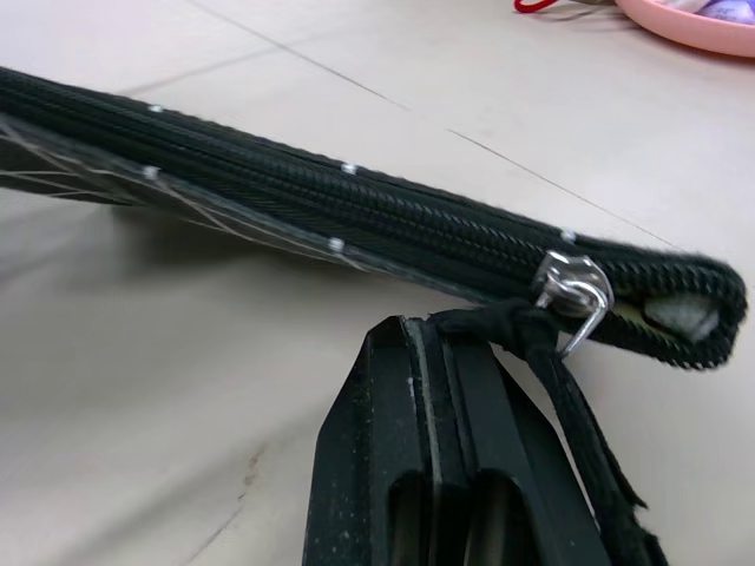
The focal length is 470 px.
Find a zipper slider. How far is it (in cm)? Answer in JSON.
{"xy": [572, 289], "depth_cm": 7.7}
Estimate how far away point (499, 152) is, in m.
0.25
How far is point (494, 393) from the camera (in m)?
0.07
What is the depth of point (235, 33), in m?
0.35
